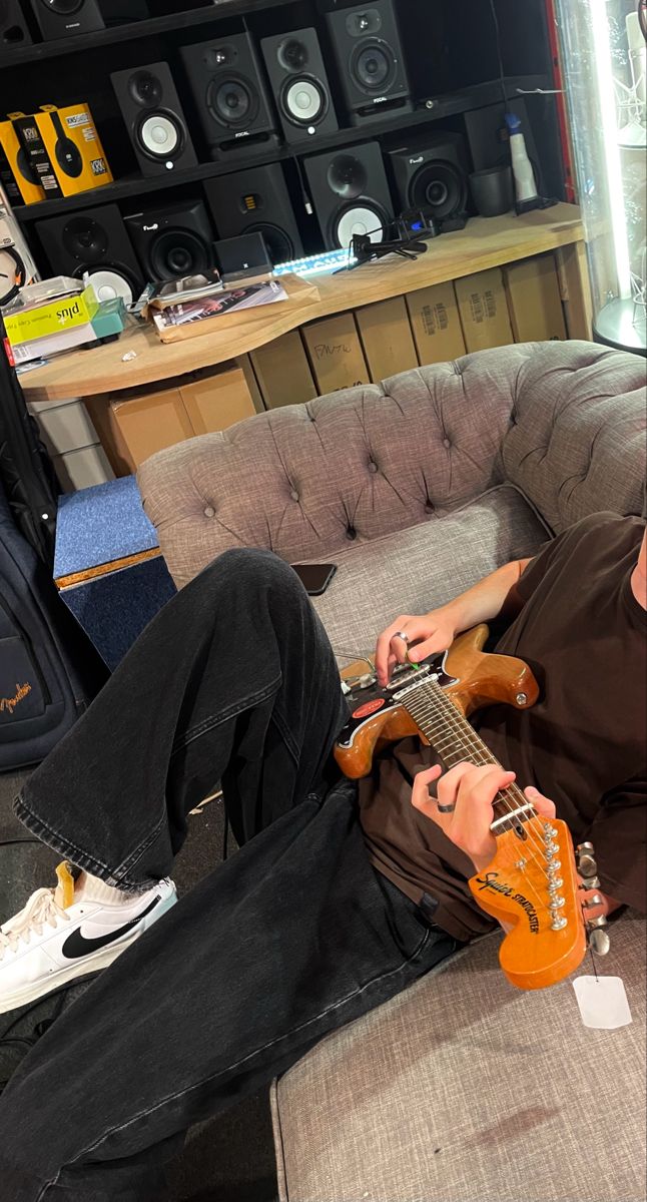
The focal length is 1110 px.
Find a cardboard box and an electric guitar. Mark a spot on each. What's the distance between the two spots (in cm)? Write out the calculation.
Cardboard box: pixel (168, 414), depth ≈ 347.3 cm
Electric guitar: pixel (515, 827), depth ≈ 177.5 cm
Difference in the image plane ≈ 123.8 cm
Depth difference = 347.3 − 177.5 = 169.8 cm
Total distance = √(difference in the image plane² + depth difference²) = √(123.8² + 169.8²) = 210.1 cm
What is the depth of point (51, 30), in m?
3.714
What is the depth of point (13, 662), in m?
3.265
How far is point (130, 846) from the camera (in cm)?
213.3
